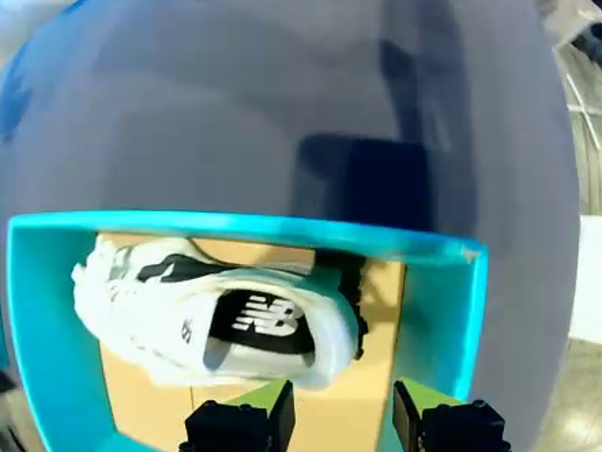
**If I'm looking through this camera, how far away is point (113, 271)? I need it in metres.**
0.206 m.

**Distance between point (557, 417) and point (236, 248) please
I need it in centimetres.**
179.7 cm.

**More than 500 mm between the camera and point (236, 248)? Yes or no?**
No.

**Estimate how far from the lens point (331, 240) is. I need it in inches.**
5.2 in.

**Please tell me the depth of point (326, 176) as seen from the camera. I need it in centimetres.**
27.3 cm.

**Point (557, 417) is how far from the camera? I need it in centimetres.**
80.7 cm.

